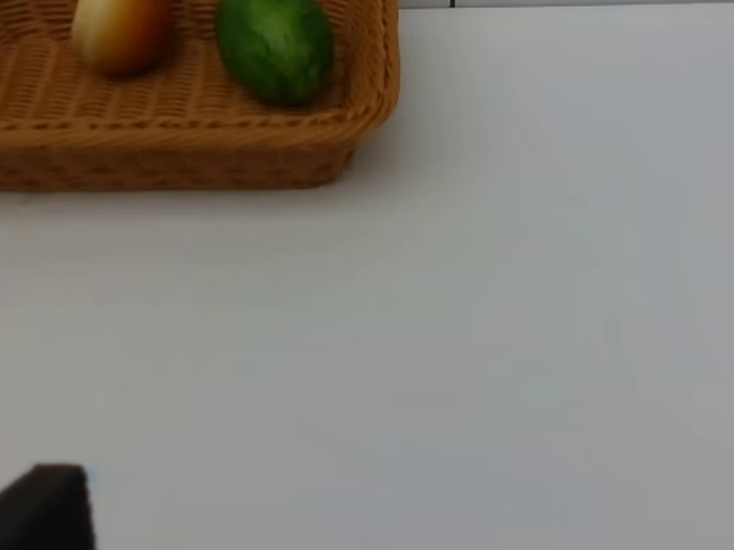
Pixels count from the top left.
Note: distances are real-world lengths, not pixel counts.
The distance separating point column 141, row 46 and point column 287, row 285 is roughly 19.8 cm.
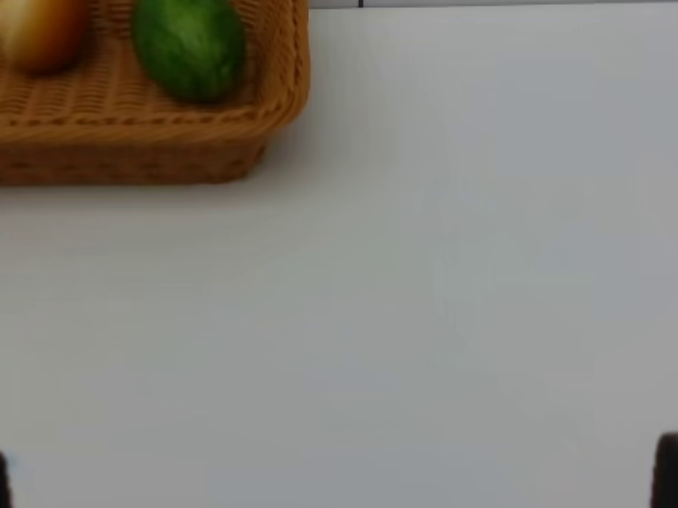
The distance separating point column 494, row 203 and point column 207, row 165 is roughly 17.0 cm.
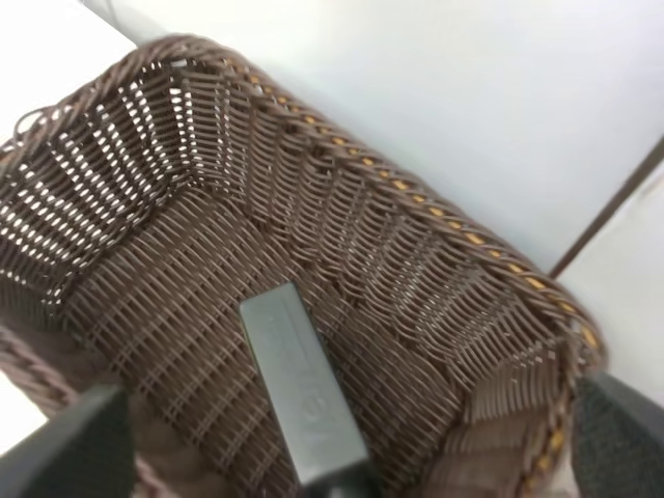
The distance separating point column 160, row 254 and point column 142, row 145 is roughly 7.0 cm.
